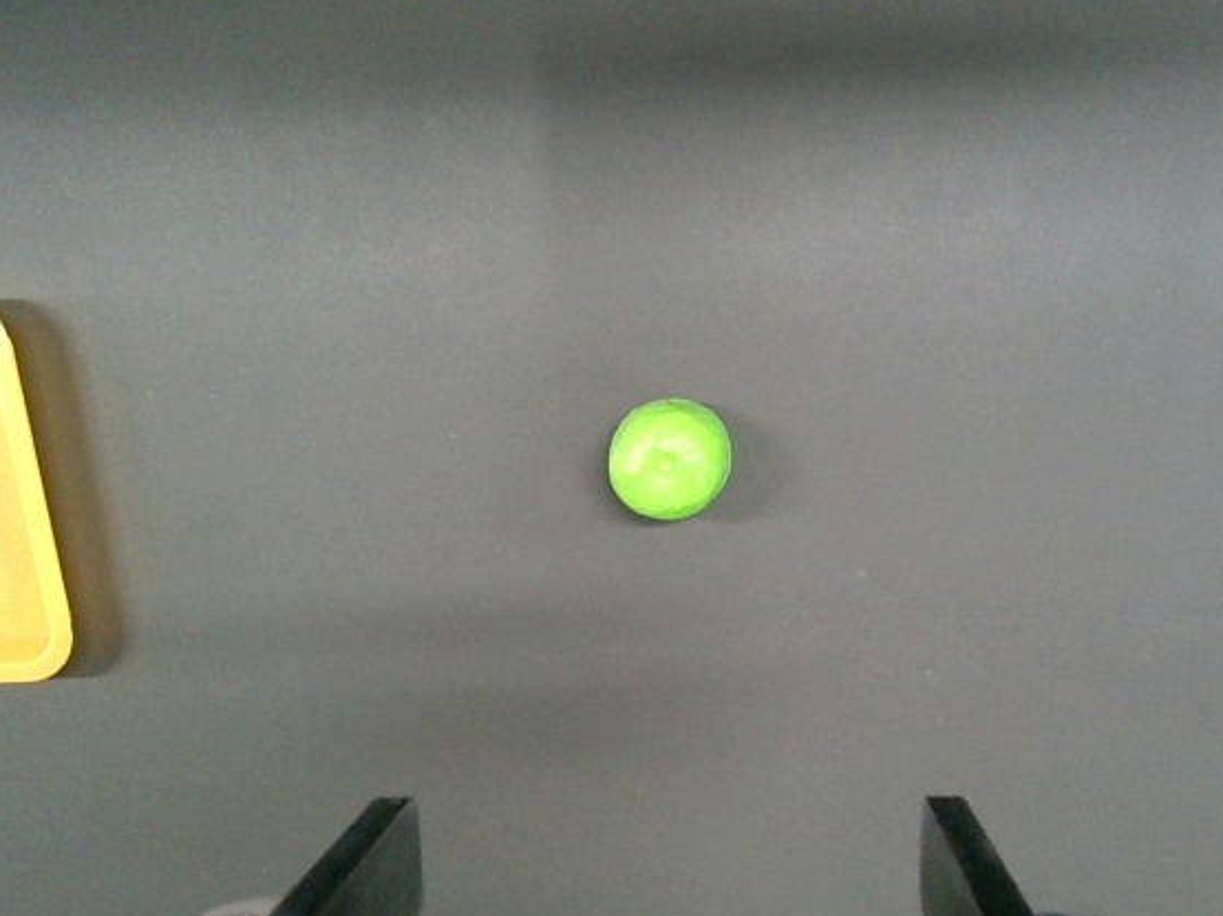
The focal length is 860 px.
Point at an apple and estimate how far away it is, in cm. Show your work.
Location: (672, 458)
Edges: (671, 398), (671, 522)
Apparent size = 522 - 398 = 124 px
Real size: about 7.6 cm
Depth = focal length * real size / apparent size = 860 * 7.6 / 124 = 52.7 cm
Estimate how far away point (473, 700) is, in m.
0.615
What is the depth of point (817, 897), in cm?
64.0
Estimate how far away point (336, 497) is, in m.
0.586
